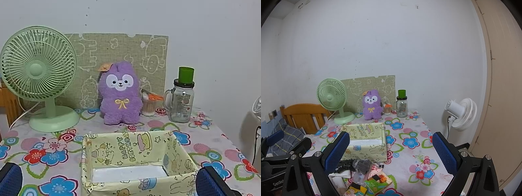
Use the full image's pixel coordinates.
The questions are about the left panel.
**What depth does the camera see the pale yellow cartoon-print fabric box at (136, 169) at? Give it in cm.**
Around 46.0 centimetres

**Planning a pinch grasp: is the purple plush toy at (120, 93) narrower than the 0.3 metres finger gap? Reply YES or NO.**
YES

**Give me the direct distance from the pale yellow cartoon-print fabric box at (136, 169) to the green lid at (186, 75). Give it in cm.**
Around 35.6 centimetres

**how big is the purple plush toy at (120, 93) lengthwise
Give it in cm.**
Around 21.8 centimetres

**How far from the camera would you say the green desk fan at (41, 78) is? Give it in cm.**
Around 53.2 centimetres

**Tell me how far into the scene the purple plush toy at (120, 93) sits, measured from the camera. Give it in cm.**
Around 67.7 centimetres

